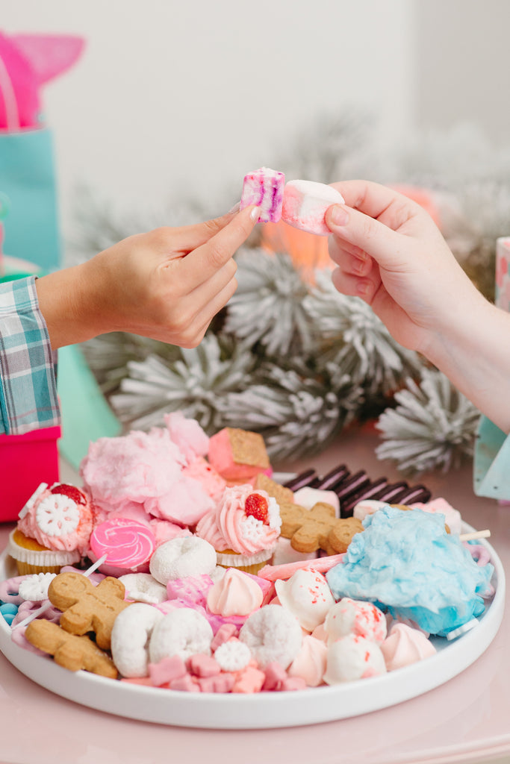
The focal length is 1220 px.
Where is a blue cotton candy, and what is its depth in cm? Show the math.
Location: (413, 570)
Endpoints: (349, 547), (481, 599)
Apparent size = √((481 - 349)² + (599 - 547)²) = 142 px
Real size ≈ 11.3 cm
Depth = focal length · real size / apparent size = 1220 · 11.3 / 142 = 97.1 cm
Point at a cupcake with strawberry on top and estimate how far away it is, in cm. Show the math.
Location: (52, 530)
Endpoints: (21, 574), (78, 488)
Apparent size = √((78 - 21)² + (574 - 488)²) = 103 px
Real size ≈ 9.0 cm
Depth = focal length · real size / apparent size = 1220 · 9.0 / 103 = 106.6 cm
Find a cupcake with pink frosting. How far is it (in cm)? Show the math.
Location: (243, 528)
Endpoints: (234, 567), (251, 485)
Apparent size = √((251 - 234)² + (567 - 485)²) = 84 px
Real size ≈ 7.2 cm
Depth = focal length · real size / apparent size = 1220 · 7.2 / 84 = 104.6 cm
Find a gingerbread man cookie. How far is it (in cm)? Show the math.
Location: (69, 648)
Endpoints: (27, 627), (117, 673)
Apparent size = √((117 - 27)² + (673 - 627)²) = 101 px
Real size ≈ 7.6 cm
Depth = focal length · real size / apparent size = 1220 · 7.6 / 101 = 91.8 cm
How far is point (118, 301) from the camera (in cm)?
105.8
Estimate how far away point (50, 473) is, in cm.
117.7
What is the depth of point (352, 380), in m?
1.325
